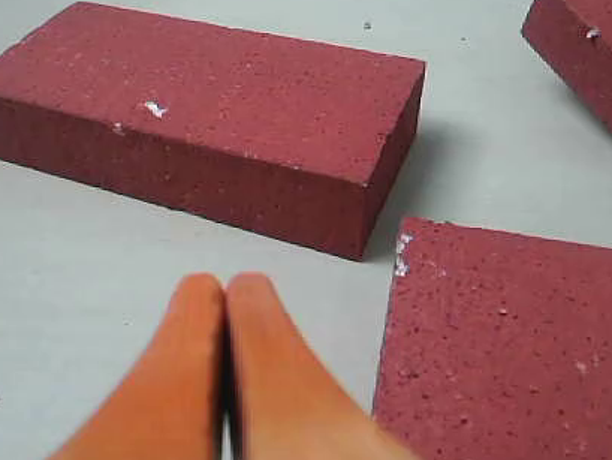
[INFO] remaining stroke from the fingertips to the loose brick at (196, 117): 25.9 centimeters
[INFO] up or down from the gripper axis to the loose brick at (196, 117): down
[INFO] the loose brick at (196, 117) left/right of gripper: left
